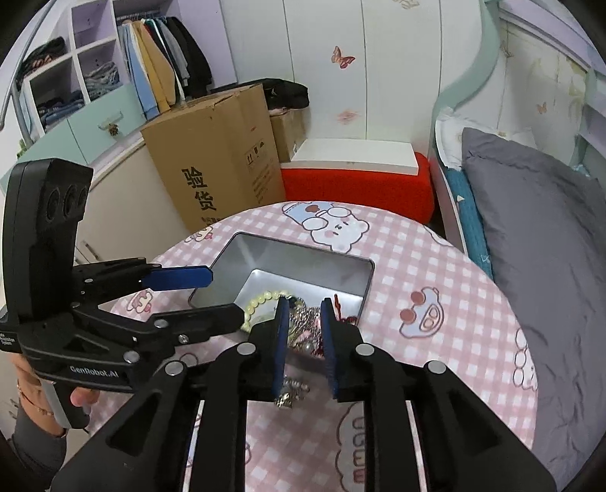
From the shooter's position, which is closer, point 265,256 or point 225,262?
point 225,262

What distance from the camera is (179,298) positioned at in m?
0.269

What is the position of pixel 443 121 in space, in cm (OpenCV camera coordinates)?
(72.3, -64.2, 93.9)

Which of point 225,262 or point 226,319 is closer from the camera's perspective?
point 226,319

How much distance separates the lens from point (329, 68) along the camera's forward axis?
3.191ft

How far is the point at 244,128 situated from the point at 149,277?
2.443ft

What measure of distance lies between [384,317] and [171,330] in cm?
19.5

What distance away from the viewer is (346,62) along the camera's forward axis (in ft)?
3.030

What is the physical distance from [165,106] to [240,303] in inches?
41.92

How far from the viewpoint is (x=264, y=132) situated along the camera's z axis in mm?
886

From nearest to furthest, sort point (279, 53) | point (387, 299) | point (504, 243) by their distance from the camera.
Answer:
point (387, 299) < point (504, 243) < point (279, 53)

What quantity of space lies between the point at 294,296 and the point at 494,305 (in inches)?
9.30

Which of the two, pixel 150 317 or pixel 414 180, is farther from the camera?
pixel 414 180

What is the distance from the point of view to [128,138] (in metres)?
0.754

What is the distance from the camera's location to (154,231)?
93.1cm

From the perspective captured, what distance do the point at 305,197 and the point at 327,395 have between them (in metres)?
1.085

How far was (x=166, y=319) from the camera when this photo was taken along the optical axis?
9.8 centimetres

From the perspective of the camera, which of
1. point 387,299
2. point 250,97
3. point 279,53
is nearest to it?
point 387,299

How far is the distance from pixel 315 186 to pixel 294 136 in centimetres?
29.3

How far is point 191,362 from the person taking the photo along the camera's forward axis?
21.1 cm

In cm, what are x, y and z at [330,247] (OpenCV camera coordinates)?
(3.4, 0.2, 29.3)

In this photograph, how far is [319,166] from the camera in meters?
1.108

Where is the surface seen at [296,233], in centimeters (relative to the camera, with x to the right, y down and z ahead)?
(-0.9, -1.7, 31.9)
